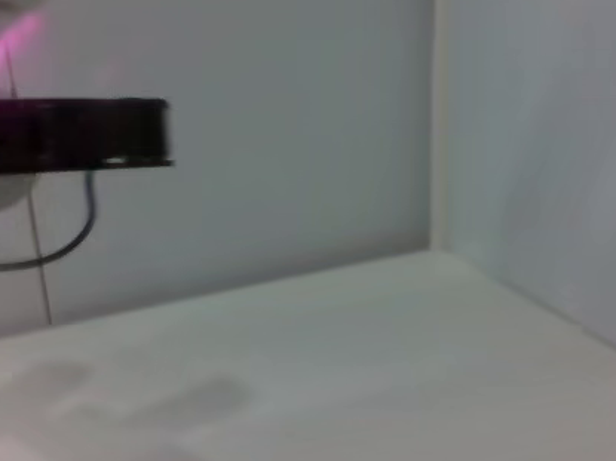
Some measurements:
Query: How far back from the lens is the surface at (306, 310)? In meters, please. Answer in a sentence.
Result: In this image, the depth of the surface at (306, 310) is roughly 0.78 m.
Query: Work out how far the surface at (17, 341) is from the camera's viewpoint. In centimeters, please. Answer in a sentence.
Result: Measured from the camera, the surface at (17, 341) is 74 cm away.
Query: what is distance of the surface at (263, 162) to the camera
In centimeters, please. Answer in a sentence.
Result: In camera coordinates, the surface at (263, 162) has a depth of 83 cm.
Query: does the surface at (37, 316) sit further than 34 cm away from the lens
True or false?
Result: true
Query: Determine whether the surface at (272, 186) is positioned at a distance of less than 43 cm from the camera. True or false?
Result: false
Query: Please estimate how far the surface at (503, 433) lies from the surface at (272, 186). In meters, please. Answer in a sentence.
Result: A straight line from the surface at (503, 433) to the surface at (272, 186) would be 0.34 m long.
